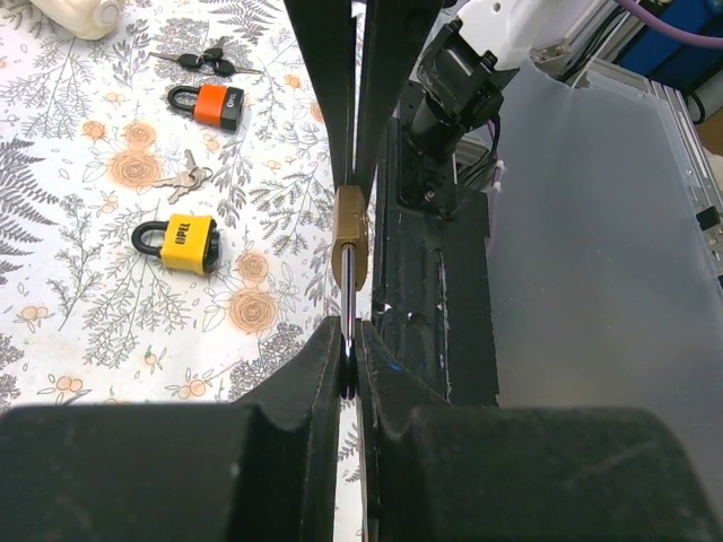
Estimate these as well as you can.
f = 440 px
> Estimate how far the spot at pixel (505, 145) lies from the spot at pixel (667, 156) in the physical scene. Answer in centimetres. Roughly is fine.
33
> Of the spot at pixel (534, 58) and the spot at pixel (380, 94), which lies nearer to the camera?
spot at pixel (380, 94)
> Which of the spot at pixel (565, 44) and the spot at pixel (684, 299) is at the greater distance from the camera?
spot at pixel (565, 44)
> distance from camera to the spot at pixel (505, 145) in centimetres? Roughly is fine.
59
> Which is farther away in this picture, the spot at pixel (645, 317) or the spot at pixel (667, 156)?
spot at pixel (667, 156)
